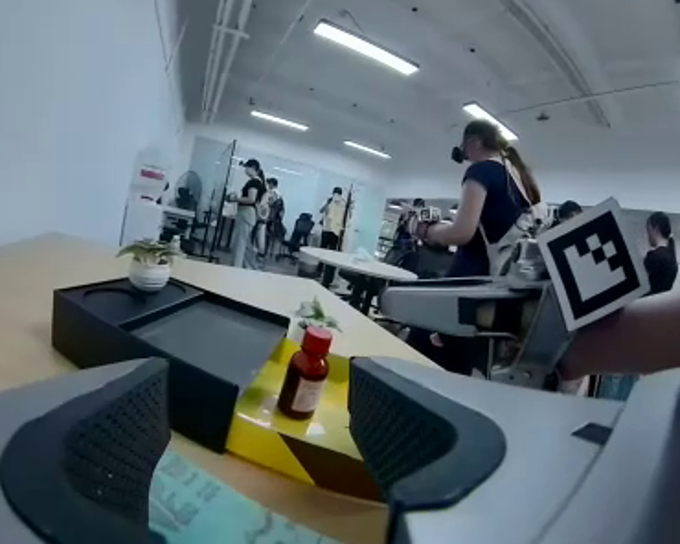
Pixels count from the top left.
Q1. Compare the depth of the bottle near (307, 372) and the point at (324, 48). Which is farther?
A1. The more distant is the point at (324, 48).

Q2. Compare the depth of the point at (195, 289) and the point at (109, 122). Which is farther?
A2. The more distant is the point at (109, 122).

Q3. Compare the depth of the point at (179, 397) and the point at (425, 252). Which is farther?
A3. The more distant is the point at (425, 252).

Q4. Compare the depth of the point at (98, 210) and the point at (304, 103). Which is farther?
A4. The more distant is the point at (304, 103).

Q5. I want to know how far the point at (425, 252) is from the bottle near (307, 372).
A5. About 3.256 meters.

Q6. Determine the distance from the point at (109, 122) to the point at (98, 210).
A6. About 0.525 meters apart.

